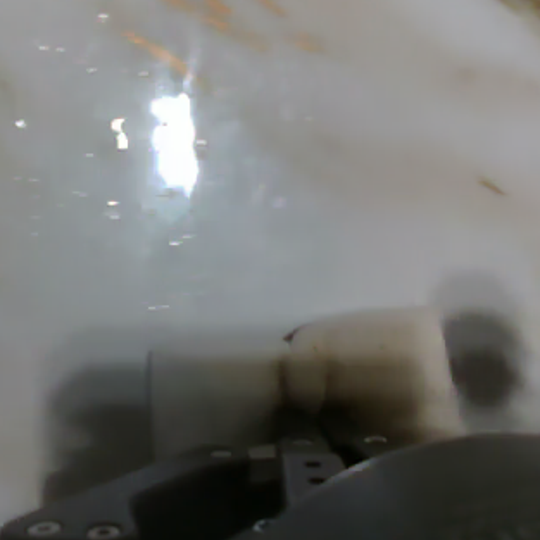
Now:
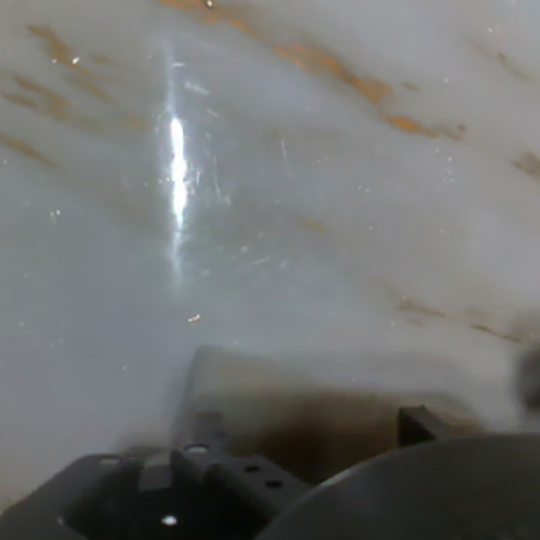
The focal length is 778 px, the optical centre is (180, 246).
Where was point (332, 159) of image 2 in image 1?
[524, 113]
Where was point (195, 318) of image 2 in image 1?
[352, 279]
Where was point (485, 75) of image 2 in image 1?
out of view
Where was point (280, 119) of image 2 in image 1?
[472, 61]
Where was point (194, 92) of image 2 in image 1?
[378, 15]
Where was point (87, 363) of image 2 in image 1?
[222, 319]
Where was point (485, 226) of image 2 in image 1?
out of view
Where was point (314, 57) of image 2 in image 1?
out of view
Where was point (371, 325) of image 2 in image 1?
out of view
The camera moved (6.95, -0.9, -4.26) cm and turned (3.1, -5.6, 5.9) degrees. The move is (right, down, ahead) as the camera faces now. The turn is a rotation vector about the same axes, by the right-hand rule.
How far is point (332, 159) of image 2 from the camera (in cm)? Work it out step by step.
In image 1: (524, 113)
Lens distortion: small
Corrected for the turn = (524, 113) rotated by (-3.1, 5.6, -5.9) degrees = (601, 111)
Parallax in x = 601 - 332 = 269 px
Pixels from centre = 601 - 180 = 421 px
Depth = (focal length · move right - pixels from centre · move ahead) / parallax = (778 · 6.95 - 421 · (-4.26)) / 269 = (5407.1 - (-1793.46)) / 269 = 7200.56 / 269 = 26.8 cm
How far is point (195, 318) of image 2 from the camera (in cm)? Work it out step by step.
In image 1: (352, 279)
Lens distortion: small
Corrected for the turn = (352, 279) rotated by (-3.1, 5.6, -5.9) degrees = (439, 300)
Parallax in x = 439 - 195 = 244 px
Pixels from centre = 439 - 180 = 259 px
Depth = (focal length · move right - pixels from centre · move ahead) / parallax = (778 · 6.95 - 259 · (-4.26)) / 244 = (5407.1 - (-1103.34)) / 244 = 6510.44 / 244 = 26.7 cm
